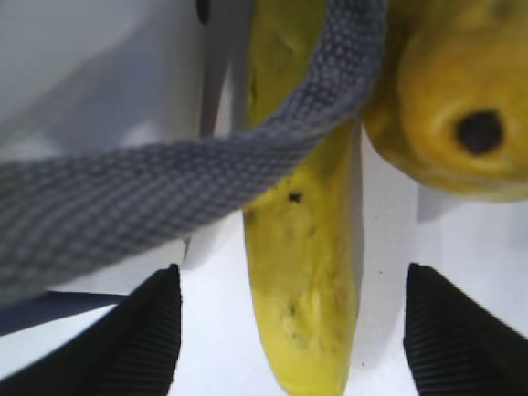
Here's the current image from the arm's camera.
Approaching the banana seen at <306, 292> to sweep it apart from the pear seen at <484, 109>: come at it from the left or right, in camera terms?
right
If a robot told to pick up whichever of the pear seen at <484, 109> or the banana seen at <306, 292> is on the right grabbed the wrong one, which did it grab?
the banana
